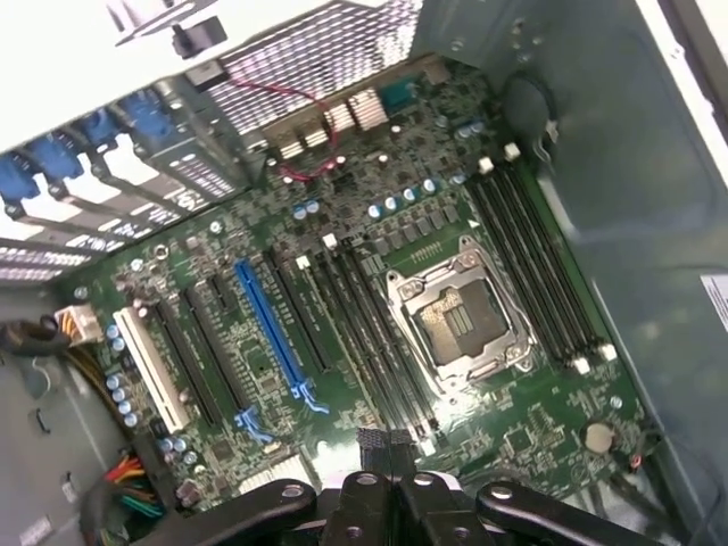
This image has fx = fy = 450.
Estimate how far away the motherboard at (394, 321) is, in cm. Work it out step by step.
Actual span ≈ 31.3 cm
Endpoints: (146, 434), (564, 244)
Apparent span = √((564 − 146)² + (434 − 244)²) = 459 px
Distance = focal length × actual span / apparent span = 450 × 31.3 / 459 = 30.7 cm
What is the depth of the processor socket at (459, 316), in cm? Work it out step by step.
Actual span ≈ 8.1 cm
Endpoints: (436, 267), (487, 376)
Apparent span = √((487 − 436)² + (376 − 267)²) = 120 px
Distance = focal length × actual span / apparent span = 450 × 8.1 / 120 = 30.4 cm
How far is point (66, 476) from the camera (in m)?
0.242
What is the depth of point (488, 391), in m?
0.306
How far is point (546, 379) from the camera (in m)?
0.309
